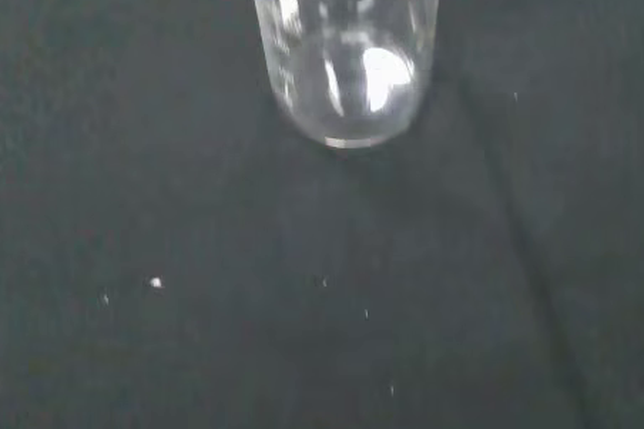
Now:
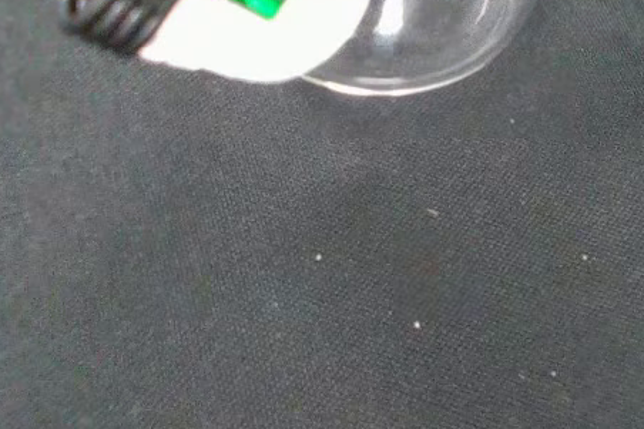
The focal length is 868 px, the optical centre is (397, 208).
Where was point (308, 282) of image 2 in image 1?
[318, 296]
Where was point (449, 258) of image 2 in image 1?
[383, 285]
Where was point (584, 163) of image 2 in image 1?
[452, 239]
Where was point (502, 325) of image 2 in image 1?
[404, 316]
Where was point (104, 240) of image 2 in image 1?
[231, 277]
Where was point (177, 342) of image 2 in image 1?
[262, 322]
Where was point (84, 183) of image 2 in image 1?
[222, 252]
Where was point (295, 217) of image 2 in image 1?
[314, 267]
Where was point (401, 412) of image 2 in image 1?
[356, 352]
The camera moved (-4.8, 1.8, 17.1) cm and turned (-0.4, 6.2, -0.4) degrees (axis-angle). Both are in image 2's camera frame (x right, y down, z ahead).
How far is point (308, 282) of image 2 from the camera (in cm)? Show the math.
Match in image 1: (318, 296)
Lens distortion: small
With the camera's turn undone = (318, 296) rotated by (0.4, -6.2, 0.4) degrees = (221, 290)
Parallax in x = 221 − 308 = -87 px
Pixels from centre = 221 − 397 = -176 px
Depth = (focal length × move right − pixels from centre × move ahead) / parallax = (868 × (-4.8) − (-176) × 17.1) / (-87) = (-4166.4 − (-3009.6)) / (-87) = -1156.8 / (-87) = 13.3 cm
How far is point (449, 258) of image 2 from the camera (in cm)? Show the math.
Match in image 1: (383, 285)
Lens distortion: small
With the camera's turn undone = (383, 285) rotated by (0.4, -6.2, 0.4) degrees = (288, 279)
Parallax in x = 288 − 449 = -161 px
Pixels from centre = 288 − 397 = -109 px
Depth = (focal length × move right − pixels from centre × move ahead) / parallax = (868 × (-4.8) − (-109) × 17.1) / (-161) = (-4166.4 − (-1863.9)) / (-161) = -2302.5 / (-161) = 14.3 cm
